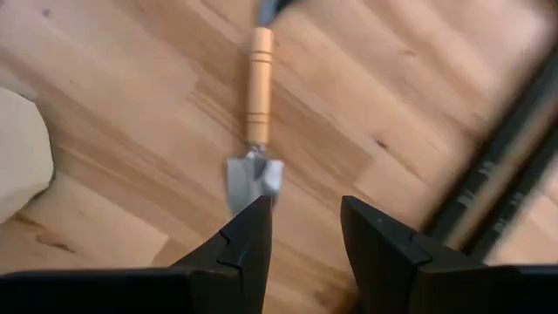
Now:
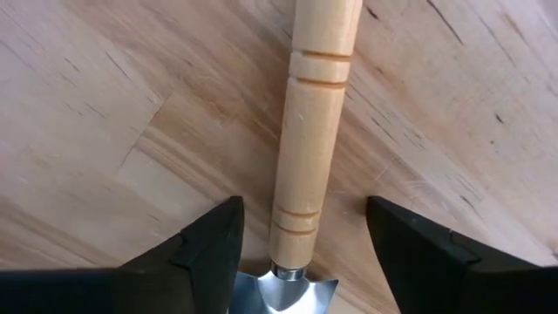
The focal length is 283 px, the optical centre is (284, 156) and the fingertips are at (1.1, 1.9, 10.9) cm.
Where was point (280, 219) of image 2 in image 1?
[247, 117]
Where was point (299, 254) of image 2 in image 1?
[261, 134]
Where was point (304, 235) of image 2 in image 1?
[262, 124]
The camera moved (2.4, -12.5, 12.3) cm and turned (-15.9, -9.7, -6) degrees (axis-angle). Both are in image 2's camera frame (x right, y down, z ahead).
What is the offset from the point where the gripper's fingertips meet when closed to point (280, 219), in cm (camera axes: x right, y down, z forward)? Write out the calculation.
Same point in image 1: (247, 117)
Lens distortion: small
Corrected for the turn = (247, 117) rotated by (15.9, 9.7, 6) degrees = (303, 31)
Shift in y = 31 - 219 = -188 px
Pixels from centre = 31 - 156 = -125 px
Depth = (focal length * move down - pixels from centre * move ahead) / shift = (283 * (-12.5) - (-125) * 12.3) / (-188) = (-3537.5 - (-1537.5)) / (-188) = -2000 / (-188) = 10.6 cm
Right of the camera = (x - centre x) * depth / focal length = (280 - 284) * 10.6 / 283 = -0.1 cm
Down from the camera = (y - centre y) * depth / focal length = (219 - 156) * 10.6 / 283 = 2.4 cm
Offset = (right, down, depth) - fingertips = (-0.1, 2.4, 10.6) - (1.1, 1.9, 10.9) = (-1.2, 0.5, -0.3) cm
Between the fingers? yes
